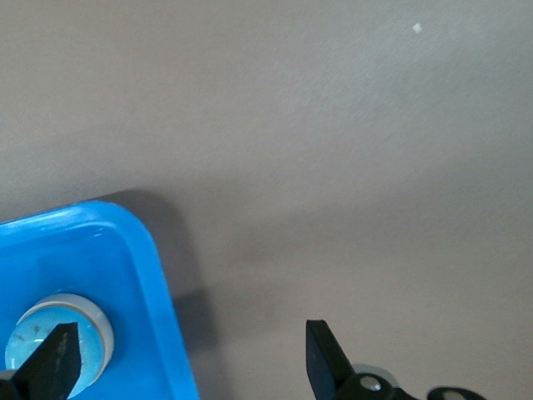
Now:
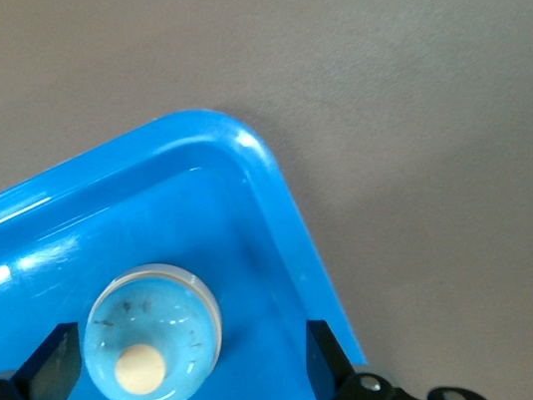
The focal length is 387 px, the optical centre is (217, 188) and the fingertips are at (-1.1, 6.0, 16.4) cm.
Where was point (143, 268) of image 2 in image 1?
[58, 298]
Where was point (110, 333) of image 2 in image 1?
[21, 347]
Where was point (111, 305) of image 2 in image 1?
[27, 326]
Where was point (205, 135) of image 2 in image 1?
[108, 221]
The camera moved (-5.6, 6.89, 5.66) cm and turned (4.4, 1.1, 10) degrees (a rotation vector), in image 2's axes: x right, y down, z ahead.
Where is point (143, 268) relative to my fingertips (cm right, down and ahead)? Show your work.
In image 1: (58, 298)
Lens distortion: small
Without the rotation = (58, 298) rotated by (-4.4, -1.1, -10) degrees = (70, 360)
Parallax in y = 360 - 268 = 92 px
Pixels from centre = 360 - 188 = 172 px
Depth = (focal length · move down - pixels from centre · move ahead) / parallax = (387 · 6.89 - 172 · 5.66) / 92 = (2666.43 - 973.52) / 92 = 1692.91 / 92 = 18.4 cm
Right of the camera = (x - centre x) · depth / focal length = (143 - 217) · 18.4 / 387 = -3.5 cm
Down from the camera = (y - centre y) · depth / focal length = (268 - 188) · 18.4 / 387 = 3.8 cm
From the fingertips = (right, down, depth) - fingertips = (-3.5, 3.8, 18.4) - (-1.1, 6.0, 16.4) = (-2.4, -2.2, 2.0) cm
Between the fingers? no
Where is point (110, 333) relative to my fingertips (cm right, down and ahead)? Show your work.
In image 1: (21, 347)
Lens distortion: small
Without the rotation = (21, 347) rotated by (-4.4, -1.1, -10) degrees = (39, 419)
Parallax in y = 419 - 333 = 86 px
Pixels from centre = 419 - 188 = 231 px
Depth = (focal length · move down - pixels from centre · move ahead) / parallax = (387 · 6.89 - 231 · 5.66) / 86 = (2666.43 - 1307.46) / 86 = 1358.97 / 86 = 15.8 cm
Right of the camera = (x - centre x) · depth / focal length = (110 - 217) · 15.8 / 387 = -4.4 cm
Down from the camera = (y - centre y) · depth / focal length = (333 - 188) · 15.8 / 387 = 5.9 cm
From the fingertips = (right, down, depth) - fingertips = (-4.4, 5.9, 15.8) - (-1.1, 6.0, 16.4) = (-3.3, -0.1, -0.6) cm
Between the fingers? maybe
